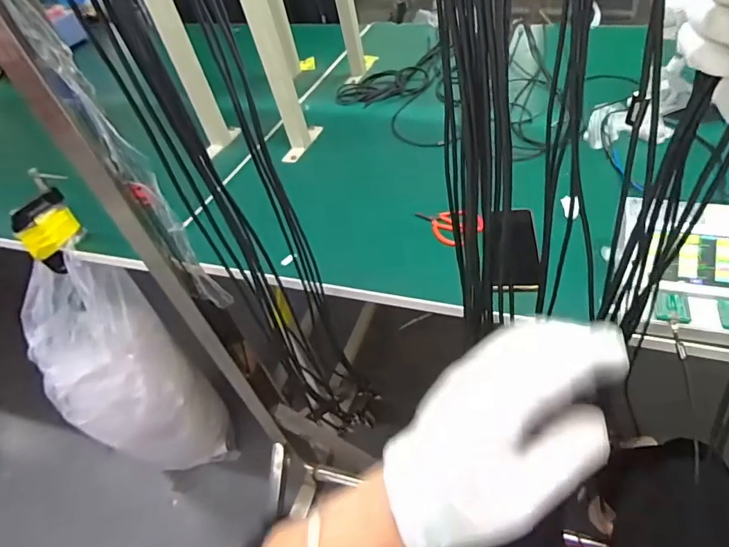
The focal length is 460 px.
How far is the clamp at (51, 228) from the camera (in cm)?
76.6
